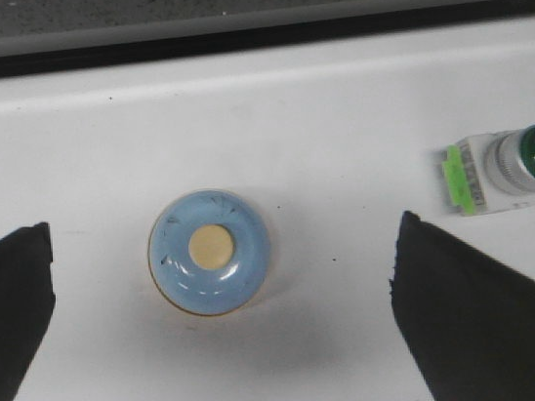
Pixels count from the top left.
- width (the bell): 5.8 cm
